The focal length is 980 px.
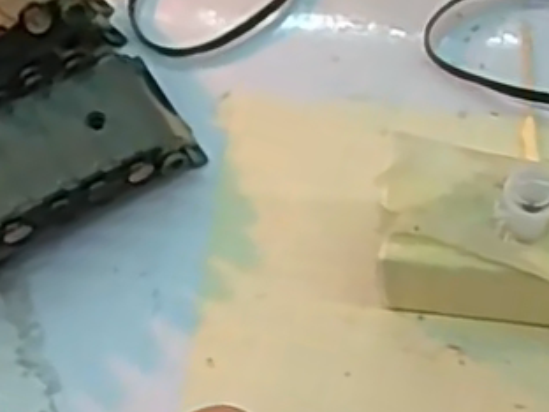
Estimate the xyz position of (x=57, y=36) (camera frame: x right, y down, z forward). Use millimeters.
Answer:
(-65, -52, 321)

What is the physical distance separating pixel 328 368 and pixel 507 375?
1.97 inches

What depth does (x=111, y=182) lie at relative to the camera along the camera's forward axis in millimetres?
296

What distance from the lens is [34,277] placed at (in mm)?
306

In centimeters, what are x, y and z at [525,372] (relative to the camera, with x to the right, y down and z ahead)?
(6.9, 4.6, 26.5)

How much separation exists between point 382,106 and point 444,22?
0.039m

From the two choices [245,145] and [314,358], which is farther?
[245,145]

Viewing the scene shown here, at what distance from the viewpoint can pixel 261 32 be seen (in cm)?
34.0

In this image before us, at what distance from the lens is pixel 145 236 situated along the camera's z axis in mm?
308

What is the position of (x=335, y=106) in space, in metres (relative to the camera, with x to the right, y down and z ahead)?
(0.020, -0.032, 0.323)

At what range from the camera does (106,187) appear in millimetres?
295

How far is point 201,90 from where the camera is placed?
332 millimetres

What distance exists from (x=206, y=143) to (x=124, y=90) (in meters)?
0.029

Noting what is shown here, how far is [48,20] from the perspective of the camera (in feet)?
1.041

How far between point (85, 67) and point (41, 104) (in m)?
0.017

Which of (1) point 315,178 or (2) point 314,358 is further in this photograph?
(1) point 315,178

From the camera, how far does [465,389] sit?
0.874 feet

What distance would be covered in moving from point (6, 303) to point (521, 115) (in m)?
0.166

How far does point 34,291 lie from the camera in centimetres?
30.3

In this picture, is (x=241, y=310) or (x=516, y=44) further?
(x=516, y=44)

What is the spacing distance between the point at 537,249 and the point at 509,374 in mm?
40
